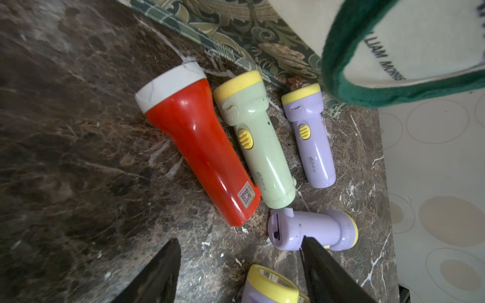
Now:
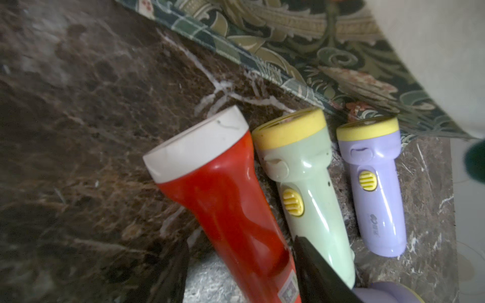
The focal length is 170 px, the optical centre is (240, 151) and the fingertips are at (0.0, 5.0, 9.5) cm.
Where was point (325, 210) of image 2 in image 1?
[267, 142]
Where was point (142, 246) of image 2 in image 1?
[136, 172]
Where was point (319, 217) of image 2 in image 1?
[264, 147]
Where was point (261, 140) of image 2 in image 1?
[218, 93]
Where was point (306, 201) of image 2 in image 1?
[254, 135]
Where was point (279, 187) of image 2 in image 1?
[236, 130]
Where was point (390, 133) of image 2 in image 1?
[313, 93]
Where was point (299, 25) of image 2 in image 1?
[234, 11]
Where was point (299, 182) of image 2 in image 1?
[248, 121]
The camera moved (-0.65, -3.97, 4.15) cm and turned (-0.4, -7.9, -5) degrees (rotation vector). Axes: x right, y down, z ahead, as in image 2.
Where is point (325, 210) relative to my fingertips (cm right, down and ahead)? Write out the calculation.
Match in image 1: (267, 142)
Lens distortion: small
With the camera's turn undone = (267, 142) rotated by (0.4, 7.9, 5) degrees = (292, 144)
Shift in y = 144 - 210 = -66 px
Pixels from centre = 144 - 151 = -7 px
Depth = (focal length · move down - pixels from centre · move ahead) / shift = (170 · (-3.97) - (-7) · 4.15) / (-66) = (-674.9 - (-29.05)) / (-66) = -645.85 / (-66) = 9.8 cm
Right of the camera ≈ 5.0 cm
Down from the camera ≈ 3.2 cm
From the fingertips = (right, down, depth) - fingertips = (5.0, 3.2, 9.8) - (0.0, 5.0, 9.5) = (5.0, -1.8, 0.3) cm
Between the fingers? maybe
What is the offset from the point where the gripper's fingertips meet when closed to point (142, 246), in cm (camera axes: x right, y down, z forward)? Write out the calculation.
Match in image 1: (136, 172)
Lens distortion: small
With the camera's turn undone = (136, 172) rotated by (0.4, 7.9, 5) degrees = (165, 162)
Shift in y = 162 - 246 = -84 px
Pixels from centre = 162 - 151 = 11 px
Depth = (focal length · move down - pixels from centre · move ahead) / shift = (170 · (-3.97) - 11 · 4.15) / (-84) = (-674.9 - 45.65) / (-84) = -720.55 / (-84) = 8.6 cm
Right of the camera ≈ -4.9 cm
Down from the camera ≈ 4.5 cm
From the fingertips = (right, down, depth) - fingertips = (-4.9, 4.5, 8.6) - (0.0, 5.0, 9.5) = (-4.9, -0.5, -0.9) cm
Between the fingers? maybe
